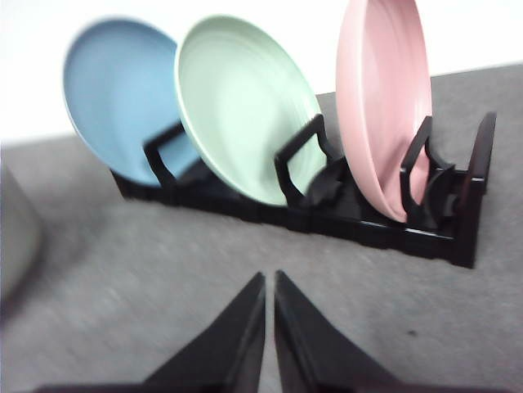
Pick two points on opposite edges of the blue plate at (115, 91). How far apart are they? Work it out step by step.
Real size ≈ 18.7 cm
Edge pixels: (121, 19), (121, 174)
Size in pixels = 174 − 19 = 155 px
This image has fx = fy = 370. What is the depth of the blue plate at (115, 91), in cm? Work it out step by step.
Distance = focal length × real size / size in pixels = 370 × 18.7 / 155 = 44.6 cm
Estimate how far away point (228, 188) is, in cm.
43.8
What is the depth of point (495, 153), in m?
0.417
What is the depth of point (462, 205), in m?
0.264
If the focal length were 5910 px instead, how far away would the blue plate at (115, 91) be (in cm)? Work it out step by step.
Distance = focal length × real size / size in pixels = 5910 × 18.7 / 155 = 713.0 cm
